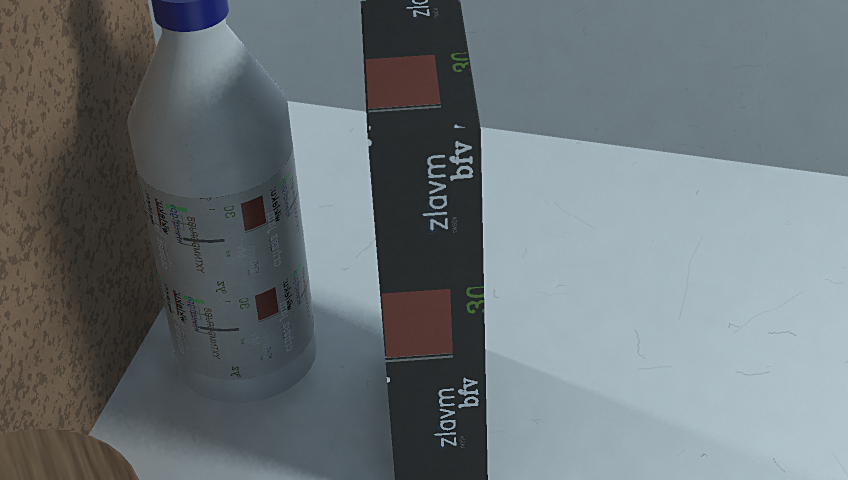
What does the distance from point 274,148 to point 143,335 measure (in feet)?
0.511

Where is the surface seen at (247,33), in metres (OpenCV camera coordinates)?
(-0.137, -0.161, 1.115)

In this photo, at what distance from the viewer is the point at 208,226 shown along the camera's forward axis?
0.602 metres

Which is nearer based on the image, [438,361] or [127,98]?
[438,361]

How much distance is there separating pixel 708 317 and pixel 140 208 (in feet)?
0.917

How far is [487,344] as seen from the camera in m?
0.692

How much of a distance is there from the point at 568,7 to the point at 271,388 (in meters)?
0.456

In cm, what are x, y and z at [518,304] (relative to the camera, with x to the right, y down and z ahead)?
(4.7, 3.2, 71.4)

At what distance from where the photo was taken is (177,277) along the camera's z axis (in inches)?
24.71

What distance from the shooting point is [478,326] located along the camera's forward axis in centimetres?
55.8

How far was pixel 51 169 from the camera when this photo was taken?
590 mm

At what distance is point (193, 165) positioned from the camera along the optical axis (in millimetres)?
583

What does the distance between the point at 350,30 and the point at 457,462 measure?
546 mm

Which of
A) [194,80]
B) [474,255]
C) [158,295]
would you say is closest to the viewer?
[474,255]

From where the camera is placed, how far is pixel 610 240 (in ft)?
2.460

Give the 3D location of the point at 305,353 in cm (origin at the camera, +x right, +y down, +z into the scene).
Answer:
(-5.6, 5.3, 67.4)

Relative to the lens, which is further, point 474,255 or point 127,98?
point 127,98

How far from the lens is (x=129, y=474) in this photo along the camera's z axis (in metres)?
0.468

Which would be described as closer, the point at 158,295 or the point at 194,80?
the point at 194,80

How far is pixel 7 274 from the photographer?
56.5 cm

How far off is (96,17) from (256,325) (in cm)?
15.1

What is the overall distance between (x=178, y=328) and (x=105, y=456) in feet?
0.594

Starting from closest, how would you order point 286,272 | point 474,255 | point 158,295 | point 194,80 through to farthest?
1. point 474,255
2. point 194,80
3. point 286,272
4. point 158,295
